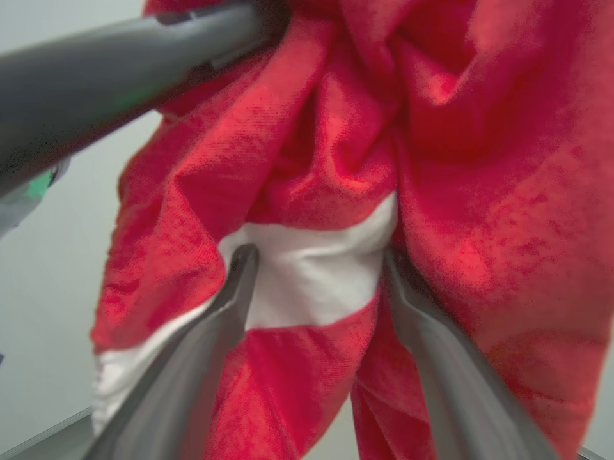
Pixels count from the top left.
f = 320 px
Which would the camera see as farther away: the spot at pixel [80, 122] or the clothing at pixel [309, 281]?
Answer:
the clothing at pixel [309, 281]
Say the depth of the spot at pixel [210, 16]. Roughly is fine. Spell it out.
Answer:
seventy-four millimetres
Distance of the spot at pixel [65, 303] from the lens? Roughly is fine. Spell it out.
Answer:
four hundred ninety-five millimetres
